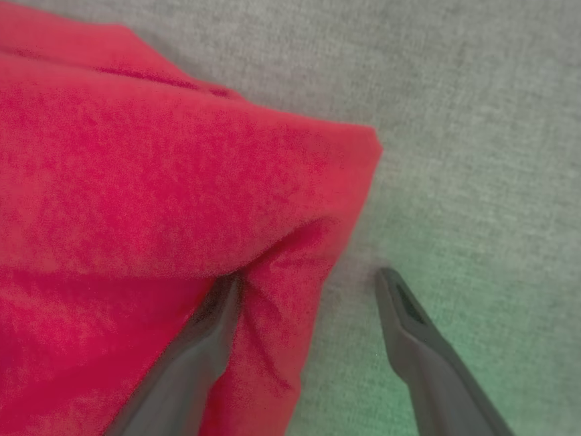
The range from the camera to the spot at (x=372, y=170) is 9.7 cm.
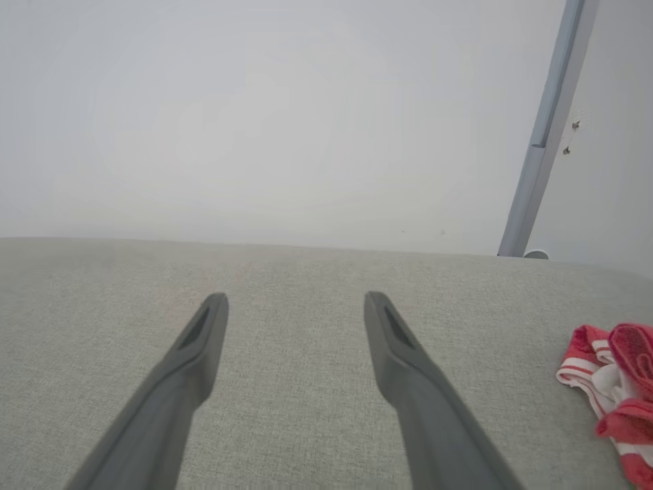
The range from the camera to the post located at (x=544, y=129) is 55.5 cm.
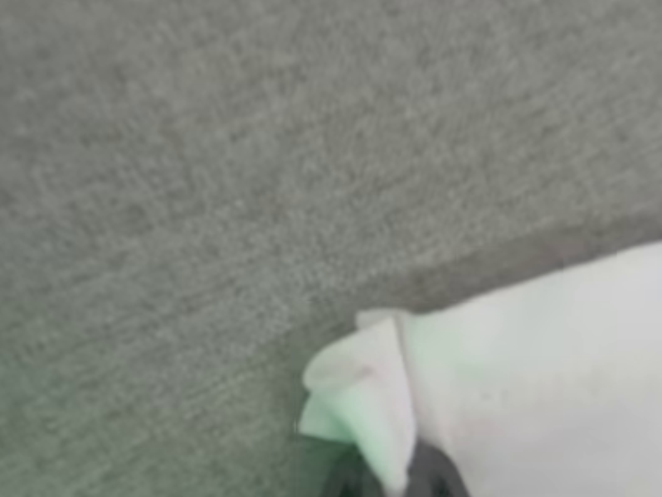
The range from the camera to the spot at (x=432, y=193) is 12.8 cm.
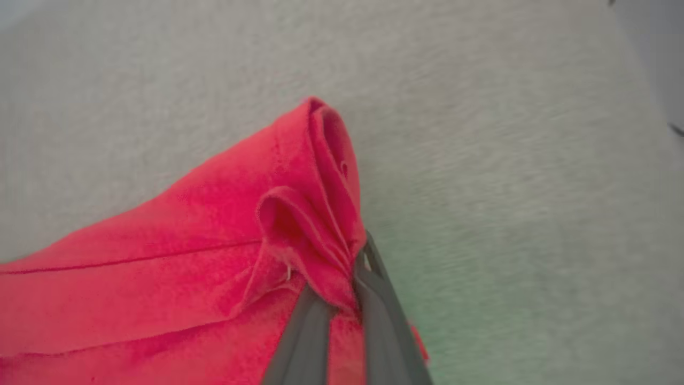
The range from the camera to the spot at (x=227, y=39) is 20.1 cm.
